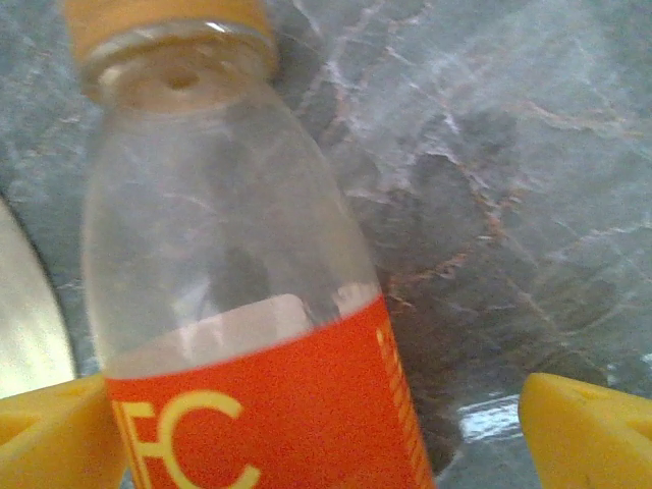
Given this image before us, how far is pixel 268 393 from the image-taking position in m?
0.07

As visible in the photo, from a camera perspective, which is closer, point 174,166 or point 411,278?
point 174,166

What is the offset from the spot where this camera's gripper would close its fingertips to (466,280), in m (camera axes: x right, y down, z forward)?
(0.034, -0.025, 0.008)

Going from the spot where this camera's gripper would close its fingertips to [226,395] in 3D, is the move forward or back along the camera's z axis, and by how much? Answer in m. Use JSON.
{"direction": "back", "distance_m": 0.028}

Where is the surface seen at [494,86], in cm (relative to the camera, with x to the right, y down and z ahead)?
(3.8, -3.6, 9.2)

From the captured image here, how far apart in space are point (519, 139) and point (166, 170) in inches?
3.07

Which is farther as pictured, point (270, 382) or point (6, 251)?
point (6, 251)

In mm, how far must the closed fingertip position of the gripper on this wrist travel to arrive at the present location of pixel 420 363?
29

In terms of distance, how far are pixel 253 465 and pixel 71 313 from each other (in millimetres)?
111

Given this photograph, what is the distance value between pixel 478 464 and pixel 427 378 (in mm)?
28

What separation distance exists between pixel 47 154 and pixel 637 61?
167mm

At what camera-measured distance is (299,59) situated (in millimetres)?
103

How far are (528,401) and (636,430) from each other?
0.02m

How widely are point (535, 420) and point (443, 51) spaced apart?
0.285ft

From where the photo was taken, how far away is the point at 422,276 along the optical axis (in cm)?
10.4

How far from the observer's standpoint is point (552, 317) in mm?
97

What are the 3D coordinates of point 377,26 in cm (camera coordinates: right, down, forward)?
(1.2, -5.2, 9.6)

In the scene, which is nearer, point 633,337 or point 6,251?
point 633,337

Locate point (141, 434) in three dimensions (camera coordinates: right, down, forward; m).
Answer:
(-0.033, 0.034, 0.069)

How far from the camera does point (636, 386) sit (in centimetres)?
9.5

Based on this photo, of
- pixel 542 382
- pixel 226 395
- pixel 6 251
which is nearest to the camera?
pixel 226 395

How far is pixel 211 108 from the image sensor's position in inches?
3.24

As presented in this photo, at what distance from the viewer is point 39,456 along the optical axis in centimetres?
6.2

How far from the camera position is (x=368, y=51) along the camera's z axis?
0.321 feet

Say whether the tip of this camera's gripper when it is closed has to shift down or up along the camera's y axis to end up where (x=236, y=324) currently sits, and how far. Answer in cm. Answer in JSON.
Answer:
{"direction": "up", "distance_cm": 2.1}

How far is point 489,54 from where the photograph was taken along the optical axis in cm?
9.1

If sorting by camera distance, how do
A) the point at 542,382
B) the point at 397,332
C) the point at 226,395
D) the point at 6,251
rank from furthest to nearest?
the point at 6,251 → the point at 397,332 → the point at 542,382 → the point at 226,395
